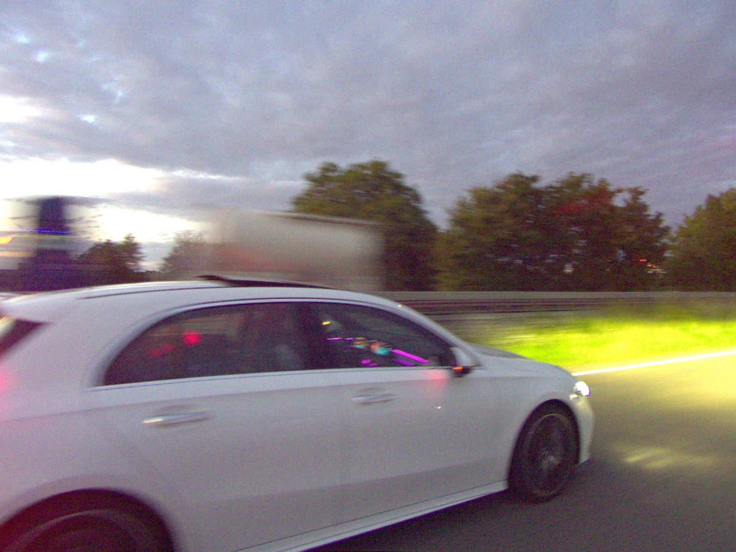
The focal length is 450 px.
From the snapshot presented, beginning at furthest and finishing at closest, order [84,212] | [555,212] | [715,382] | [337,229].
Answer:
[555,212]
[337,229]
[84,212]
[715,382]

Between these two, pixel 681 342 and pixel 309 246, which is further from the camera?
pixel 309 246

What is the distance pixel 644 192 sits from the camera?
37028mm

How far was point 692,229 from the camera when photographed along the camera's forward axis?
43.9 m

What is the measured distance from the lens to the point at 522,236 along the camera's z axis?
2764 cm

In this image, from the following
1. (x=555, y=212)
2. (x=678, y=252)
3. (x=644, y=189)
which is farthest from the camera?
(x=678, y=252)

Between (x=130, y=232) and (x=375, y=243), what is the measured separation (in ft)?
26.3

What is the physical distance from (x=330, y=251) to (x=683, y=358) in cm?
1038

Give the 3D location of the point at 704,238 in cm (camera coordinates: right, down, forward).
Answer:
(3082, -331, 4172)

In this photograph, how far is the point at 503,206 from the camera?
88.9 feet

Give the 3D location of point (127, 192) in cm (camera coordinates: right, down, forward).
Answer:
(-655, -218, 1228)

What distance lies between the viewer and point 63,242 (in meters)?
11.7

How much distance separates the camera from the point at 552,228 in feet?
100

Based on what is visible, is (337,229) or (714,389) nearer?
(714,389)

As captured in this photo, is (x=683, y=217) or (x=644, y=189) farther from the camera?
(x=683, y=217)

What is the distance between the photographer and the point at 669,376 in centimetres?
709

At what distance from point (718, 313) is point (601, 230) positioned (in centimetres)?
2213

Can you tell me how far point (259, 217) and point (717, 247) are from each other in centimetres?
4771

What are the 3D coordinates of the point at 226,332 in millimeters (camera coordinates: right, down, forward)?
(-668, 257, 2122)

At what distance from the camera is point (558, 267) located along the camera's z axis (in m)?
32.2

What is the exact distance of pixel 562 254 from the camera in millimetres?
33853

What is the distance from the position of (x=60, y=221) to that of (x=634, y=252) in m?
37.7

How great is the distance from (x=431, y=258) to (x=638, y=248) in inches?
715
